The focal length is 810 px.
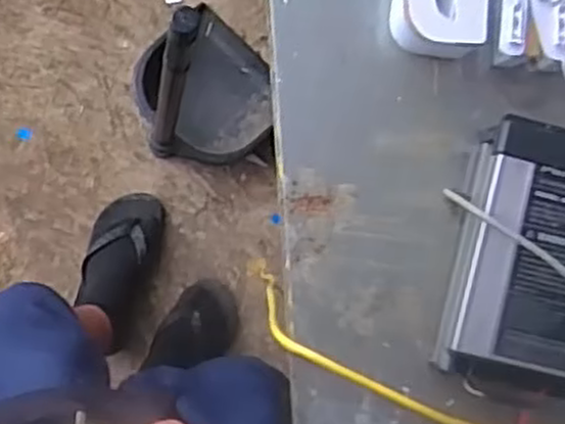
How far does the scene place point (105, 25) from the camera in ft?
4.531

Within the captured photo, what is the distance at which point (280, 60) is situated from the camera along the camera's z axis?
0.597 meters

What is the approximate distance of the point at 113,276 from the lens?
50.75 inches

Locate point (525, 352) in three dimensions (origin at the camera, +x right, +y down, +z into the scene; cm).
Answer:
(16.8, 9.8, 56.4)

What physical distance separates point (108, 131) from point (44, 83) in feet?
0.443

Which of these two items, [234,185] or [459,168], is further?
[234,185]

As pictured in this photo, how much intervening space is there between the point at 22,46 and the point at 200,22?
30.3 centimetres

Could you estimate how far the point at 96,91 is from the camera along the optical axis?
53.69 inches

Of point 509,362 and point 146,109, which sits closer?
point 509,362

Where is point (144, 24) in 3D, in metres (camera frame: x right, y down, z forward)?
(-0.238, -0.322, 1.381)

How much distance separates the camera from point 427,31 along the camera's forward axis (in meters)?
0.568

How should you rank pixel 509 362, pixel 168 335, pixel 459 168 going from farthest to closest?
pixel 168 335 > pixel 459 168 > pixel 509 362

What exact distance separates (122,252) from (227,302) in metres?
0.190

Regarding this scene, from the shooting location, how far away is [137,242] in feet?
4.223

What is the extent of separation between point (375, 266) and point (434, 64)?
161 millimetres

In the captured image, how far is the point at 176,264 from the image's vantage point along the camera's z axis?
4.444ft

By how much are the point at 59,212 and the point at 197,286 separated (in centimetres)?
26.1

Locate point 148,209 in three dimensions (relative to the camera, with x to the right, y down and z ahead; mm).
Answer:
(-217, -3, 1298)

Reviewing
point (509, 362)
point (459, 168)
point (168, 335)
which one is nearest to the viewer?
point (509, 362)

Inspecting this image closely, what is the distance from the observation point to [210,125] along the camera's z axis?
1358 millimetres

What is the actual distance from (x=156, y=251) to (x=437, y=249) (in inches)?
31.87

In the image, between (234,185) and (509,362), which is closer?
(509,362)

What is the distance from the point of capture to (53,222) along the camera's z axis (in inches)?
52.31
